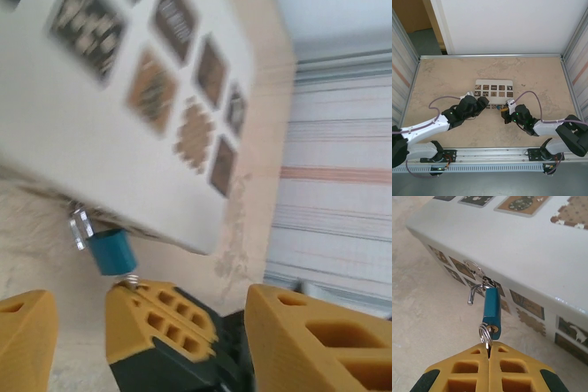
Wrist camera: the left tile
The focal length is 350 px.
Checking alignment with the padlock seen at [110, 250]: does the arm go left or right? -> Left, as far as I can tell.
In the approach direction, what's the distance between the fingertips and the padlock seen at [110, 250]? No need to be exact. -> Roughly 9 cm ahead of the tips.
